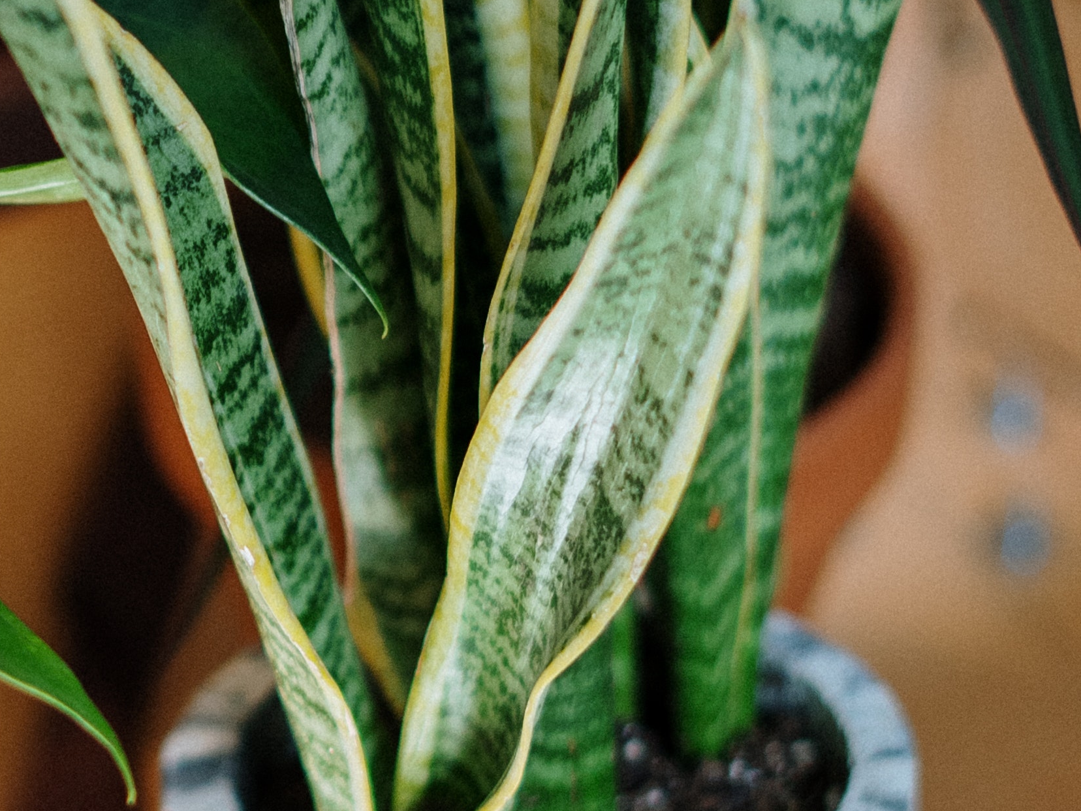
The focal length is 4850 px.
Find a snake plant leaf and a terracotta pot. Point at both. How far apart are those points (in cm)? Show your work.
Snake plant leaf: pixel (853, 10), depth ≈ 70.6 cm
Terracotta pot: pixel (818, 456), depth ≈ 87.3 cm
Gap across the image ≈ 7.2 cm
Depth gap = 87.3 - 70.6 = 16.7 cm
Total distance = √(gap across the image² + depth gap²) = √(7.2² + 16.7²) = 18.2 cm
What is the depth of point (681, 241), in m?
0.655
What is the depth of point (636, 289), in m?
0.662
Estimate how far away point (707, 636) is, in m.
0.761
